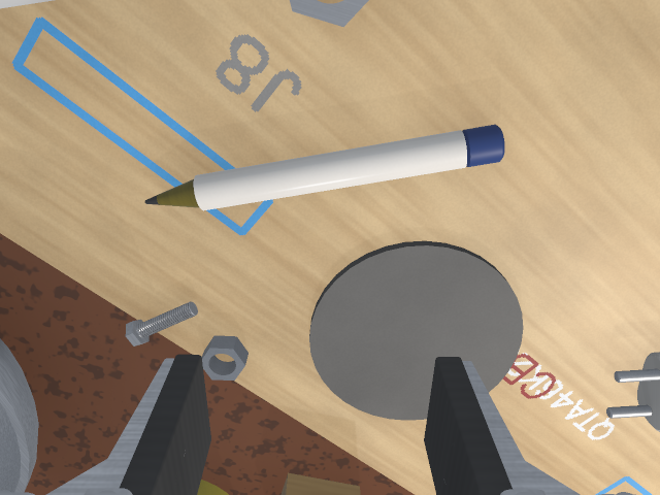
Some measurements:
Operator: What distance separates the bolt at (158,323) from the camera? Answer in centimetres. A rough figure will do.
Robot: 19 centimetres or so.
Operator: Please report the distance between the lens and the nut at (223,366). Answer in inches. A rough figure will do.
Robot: The depth is 8 inches.
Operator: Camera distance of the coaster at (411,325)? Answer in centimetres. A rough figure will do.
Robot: The camera is 19 centimetres from the coaster at (411,325).
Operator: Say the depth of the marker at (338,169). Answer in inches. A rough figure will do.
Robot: 6 inches, roughly.
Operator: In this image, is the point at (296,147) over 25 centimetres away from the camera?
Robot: no
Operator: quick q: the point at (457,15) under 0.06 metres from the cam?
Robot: no
